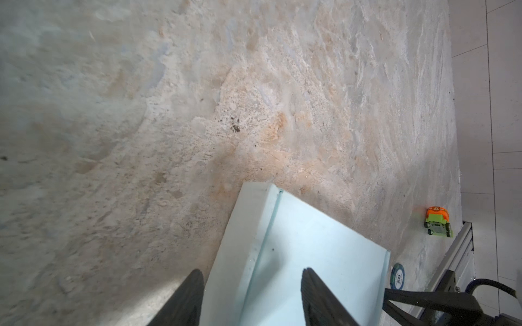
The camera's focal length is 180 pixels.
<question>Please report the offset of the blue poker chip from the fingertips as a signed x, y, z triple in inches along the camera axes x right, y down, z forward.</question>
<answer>(8.6, 3.4, 7.0)</answer>
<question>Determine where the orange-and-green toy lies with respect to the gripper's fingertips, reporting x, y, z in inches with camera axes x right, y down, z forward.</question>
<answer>(13.0, 1.4, 8.9)</answer>
